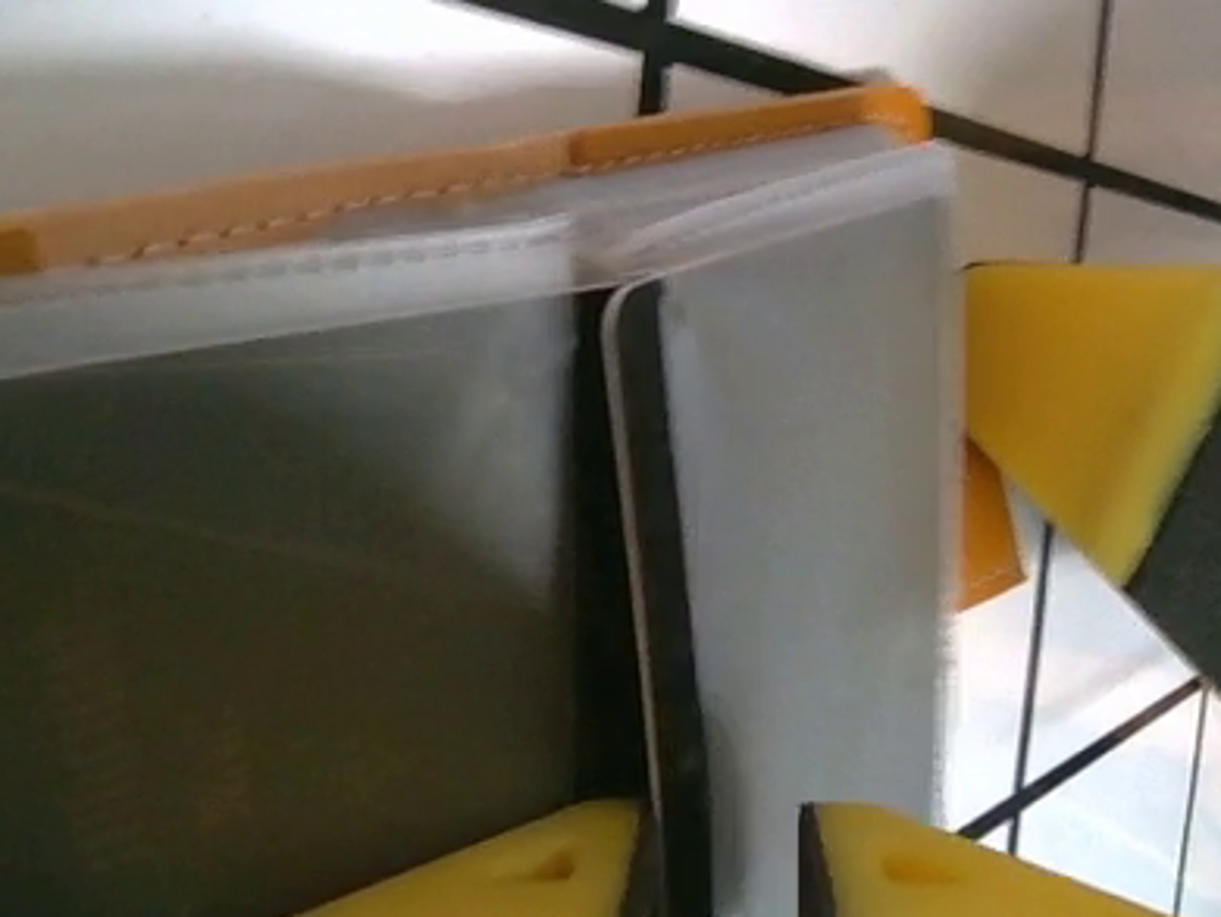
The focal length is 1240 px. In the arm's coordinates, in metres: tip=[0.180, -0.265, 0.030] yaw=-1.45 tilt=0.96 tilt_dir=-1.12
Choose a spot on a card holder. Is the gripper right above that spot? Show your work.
Card holder: pixel (784, 433)
Spot straight below the gripper: (715, 851)
Offset right in the image ≈ 0.014 m
Offset up in the image ≈ 0.030 m
Image right, in the arm's axes = (cos(yaw), sin(yaw)) = (cos(-1.45), sin(-1.45)) = (0.121, -0.993)
Image up, in the arm's axes = (-sin(yaw), cos(yaw)) = (0.993, 0.121)
Move = offset right × image right + offset up × image up = 0.014 × (0.121, -0.993) + 0.030 × (0.993, 0.121) = (0.031, -0.010) m
New position = tip + move = (0.180, -0.265) + (0.031, -0.010) = (0.211, -0.275) m
Length of the move = √(0.031² + (-0.010)²) = 0.033 m
Lined up (within 0.02 m)? 0.033 ≥ 0.02, so no
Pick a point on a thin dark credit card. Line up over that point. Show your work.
Thin dark credit card: pixel (674, 715)
Spot straight below the gripper: (715, 851)
Offset right in the image ≈ -0.004 m
Offset up in the image ≈ 0.013 m
Image right, in the arm's axes = (cos(yaw), sin(yaw)) = (cos(-1.45), sin(-1.45)) = (0.121, -0.993)
Image up, in the arm's axes = (-sin(yaw), cos(yaw)) = (0.993, 0.121)
Move = offset right × image right + offset up × image up = -0.004 × (0.121, -0.993) + 0.013 × (0.993, 0.121) = (0.012, 0.006) m
New position = tip + move = (0.180, -0.265) + (0.012, 0.006) = (0.192, -0.259) m
Length of the move = √(0.012² + 0.006²) = 0.013 m
Already lined up (within 0.02 m)? 0.013 < 0.02, so yes
